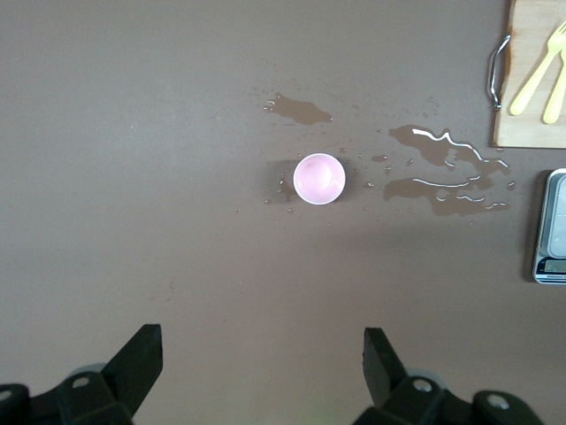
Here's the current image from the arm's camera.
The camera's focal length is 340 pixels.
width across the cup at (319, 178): 0.079m.
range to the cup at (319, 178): 0.539m.
